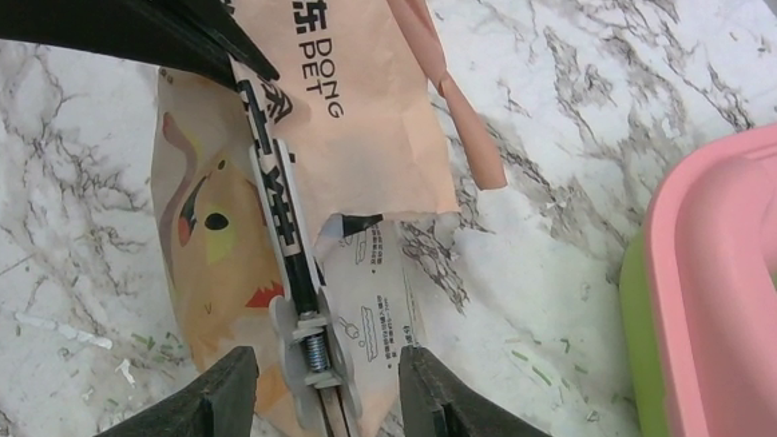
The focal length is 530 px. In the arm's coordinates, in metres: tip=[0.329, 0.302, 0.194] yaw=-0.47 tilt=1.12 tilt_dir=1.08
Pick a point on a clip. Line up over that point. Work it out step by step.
Clip: at (300, 275)
Where the gripper would land: (325, 366)
Error right in the image ≈ -0.009 m
Error up in the image ≈ 0.030 m
Image right, in the arm's axes = (cos(yaw), sin(yaw)) = (cos(-0.47), sin(-0.47)) = (0.892, -0.453)
Image up, in the arm's axes = (-sin(yaw), cos(yaw)) = (0.453, 0.892)
Move = error right * image right + error up * image up = -0.009 * (0.892, -0.453) + 0.030 * (0.453, 0.892) = (0.006, 0.031) m
New position = tip + move = (0.329, 0.302) + (0.006, 0.031) = (0.335, 0.333) m
Length of the move = sqrt(0.006^2 + 0.031^2) = 0.032 m
Already lined up (within 0.02 m)? 0.032 >= 0.02, so no
